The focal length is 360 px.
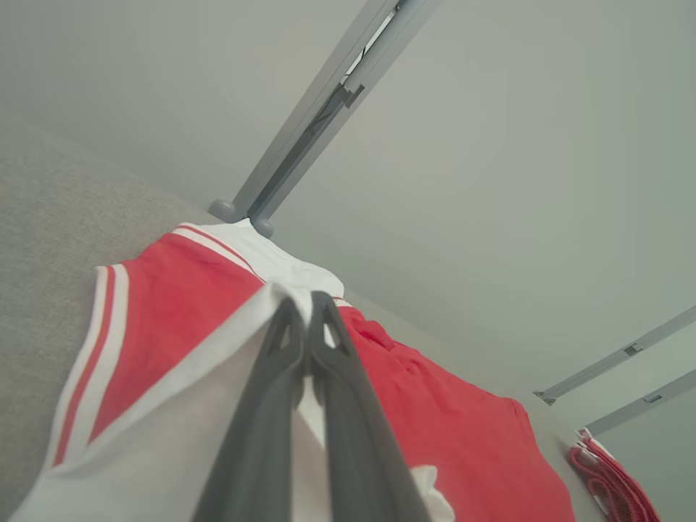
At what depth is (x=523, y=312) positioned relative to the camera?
850mm

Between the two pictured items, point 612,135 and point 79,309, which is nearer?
point 79,309

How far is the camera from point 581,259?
2.527ft

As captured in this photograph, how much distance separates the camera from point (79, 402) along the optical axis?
127mm

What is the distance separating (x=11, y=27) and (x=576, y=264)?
1.003 m

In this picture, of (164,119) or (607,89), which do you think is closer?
(164,119)

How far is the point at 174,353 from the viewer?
0.534 feet

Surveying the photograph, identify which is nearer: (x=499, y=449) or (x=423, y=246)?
(x=499, y=449)

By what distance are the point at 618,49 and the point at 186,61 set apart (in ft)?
1.928

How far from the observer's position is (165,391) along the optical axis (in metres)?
0.125

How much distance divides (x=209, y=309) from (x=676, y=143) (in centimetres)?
79.0

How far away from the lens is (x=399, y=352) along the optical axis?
0.315 meters

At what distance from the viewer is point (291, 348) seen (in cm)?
8.1

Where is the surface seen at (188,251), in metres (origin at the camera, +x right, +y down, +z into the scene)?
(-0.101, -0.006, 0.219)

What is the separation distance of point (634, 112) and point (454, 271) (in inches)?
14.93

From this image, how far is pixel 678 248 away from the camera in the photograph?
788mm

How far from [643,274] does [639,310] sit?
0.424 ft

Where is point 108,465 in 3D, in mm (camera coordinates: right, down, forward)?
(-80, 69, 112)

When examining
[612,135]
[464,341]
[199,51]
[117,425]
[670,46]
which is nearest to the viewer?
[117,425]

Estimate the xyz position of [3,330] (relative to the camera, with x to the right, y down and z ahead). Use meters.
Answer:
(-0.134, 0.027, 0.124)

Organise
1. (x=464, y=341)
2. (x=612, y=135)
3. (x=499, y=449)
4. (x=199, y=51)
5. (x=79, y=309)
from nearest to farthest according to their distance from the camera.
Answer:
(x=79, y=309), (x=499, y=449), (x=199, y=51), (x=612, y=135), (x=464, y=341)

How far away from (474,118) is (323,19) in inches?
10.27

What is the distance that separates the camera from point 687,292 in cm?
88.5
